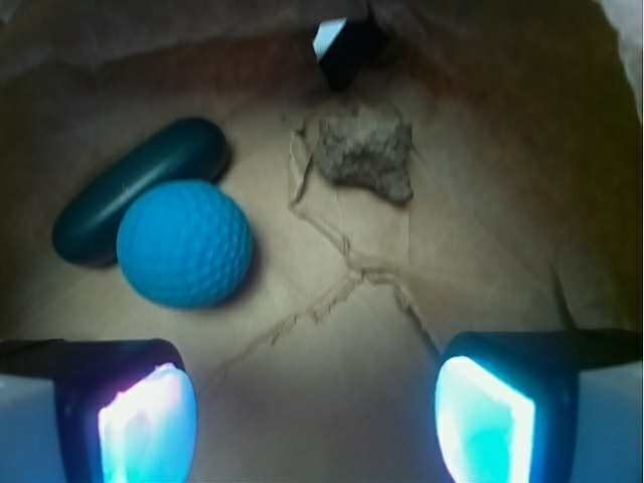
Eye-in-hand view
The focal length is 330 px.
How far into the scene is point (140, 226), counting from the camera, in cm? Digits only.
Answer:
9.0
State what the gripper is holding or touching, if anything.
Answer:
The gripper isn't holding anything; its jaws are open and apart.
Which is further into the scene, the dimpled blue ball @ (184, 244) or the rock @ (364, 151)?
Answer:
rock
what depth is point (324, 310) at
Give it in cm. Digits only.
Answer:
12.2
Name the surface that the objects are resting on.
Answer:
Creased brown paper
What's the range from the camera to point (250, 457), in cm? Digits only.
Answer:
10.8
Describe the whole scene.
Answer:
A blue dimpled ball sits against a smooth, dark teal oblong object on wrinkled brown paper. Farther back are a rough grey lump that looks like a rock and a dark, angular object with a bright, shiny face. Two glowing gripper fingers show at the bottom corners of the view.
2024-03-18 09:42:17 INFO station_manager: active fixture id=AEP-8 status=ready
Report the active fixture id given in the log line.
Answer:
AEP-8
